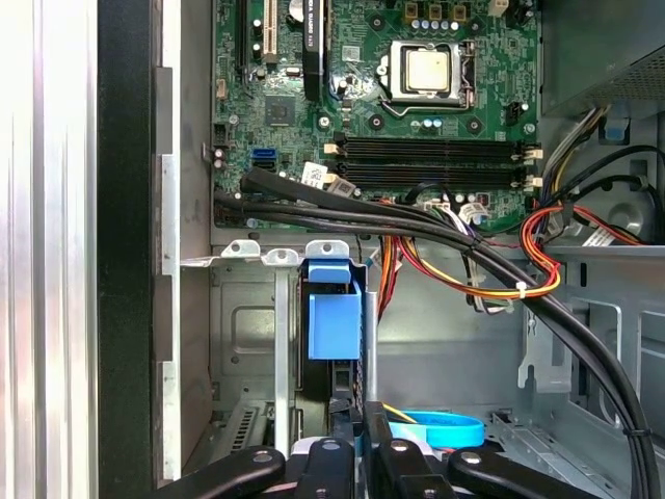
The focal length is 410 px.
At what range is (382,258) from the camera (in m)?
0.255

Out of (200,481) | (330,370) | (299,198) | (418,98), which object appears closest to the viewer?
(200,481)

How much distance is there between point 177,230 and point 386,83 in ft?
0.714

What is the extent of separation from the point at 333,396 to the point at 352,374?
0.012 metres

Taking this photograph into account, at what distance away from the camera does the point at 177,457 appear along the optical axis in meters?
0.153

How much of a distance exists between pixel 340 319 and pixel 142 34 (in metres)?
0.126

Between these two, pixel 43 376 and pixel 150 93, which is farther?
pixel 43 376

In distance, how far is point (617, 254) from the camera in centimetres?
22.9

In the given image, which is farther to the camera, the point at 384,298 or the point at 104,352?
the point at 384,298

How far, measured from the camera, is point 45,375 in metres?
0.313

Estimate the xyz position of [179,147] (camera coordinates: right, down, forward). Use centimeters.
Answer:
(-5.7, -4.0, 15.3)

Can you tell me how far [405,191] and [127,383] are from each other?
0.227 metres

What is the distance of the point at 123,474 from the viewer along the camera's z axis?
144 mm

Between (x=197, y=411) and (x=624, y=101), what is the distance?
0.365 metres

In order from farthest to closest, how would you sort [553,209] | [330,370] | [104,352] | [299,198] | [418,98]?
[418,98] > [553,209] > [299,198] > [330,370] > [104,352]

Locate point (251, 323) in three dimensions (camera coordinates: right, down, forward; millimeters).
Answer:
(-62, 53, 317)

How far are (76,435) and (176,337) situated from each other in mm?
242

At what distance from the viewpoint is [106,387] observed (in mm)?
144

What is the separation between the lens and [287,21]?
0.301 metres

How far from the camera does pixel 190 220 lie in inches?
9.80

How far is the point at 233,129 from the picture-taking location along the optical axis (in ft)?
0.985

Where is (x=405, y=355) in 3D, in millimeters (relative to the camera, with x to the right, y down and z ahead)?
(58, 80, 327)

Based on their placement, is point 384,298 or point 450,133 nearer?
point 384,298
